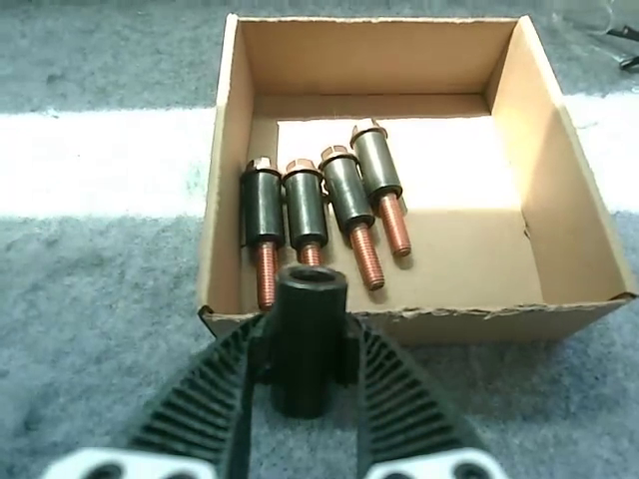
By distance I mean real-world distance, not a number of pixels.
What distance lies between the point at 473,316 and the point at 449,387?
0.04 m

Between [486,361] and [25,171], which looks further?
[25,171]

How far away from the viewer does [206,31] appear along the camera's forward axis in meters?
0.30

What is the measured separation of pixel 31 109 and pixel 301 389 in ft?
0.78

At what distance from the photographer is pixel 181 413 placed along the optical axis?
0.09 meters

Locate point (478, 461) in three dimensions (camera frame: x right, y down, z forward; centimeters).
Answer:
(2.4, 3.6, 7.4)

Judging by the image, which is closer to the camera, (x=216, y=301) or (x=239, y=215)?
(x=216, y=301)

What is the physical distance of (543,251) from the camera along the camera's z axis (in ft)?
0.69

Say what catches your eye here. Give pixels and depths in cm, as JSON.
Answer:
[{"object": "black sleeve", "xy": [310, 299], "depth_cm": 11.7}]

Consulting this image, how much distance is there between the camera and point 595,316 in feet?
0.55

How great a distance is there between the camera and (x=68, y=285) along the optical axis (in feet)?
0.66

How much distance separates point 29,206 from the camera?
0.730 ft

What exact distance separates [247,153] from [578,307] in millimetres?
167

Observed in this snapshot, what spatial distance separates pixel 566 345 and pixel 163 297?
7.04 inches

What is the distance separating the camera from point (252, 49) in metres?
0.24

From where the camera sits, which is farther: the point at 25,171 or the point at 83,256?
the point at 25,171

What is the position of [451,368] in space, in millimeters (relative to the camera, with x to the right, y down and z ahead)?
(51, 55, 190)

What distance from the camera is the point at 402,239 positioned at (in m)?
0.21
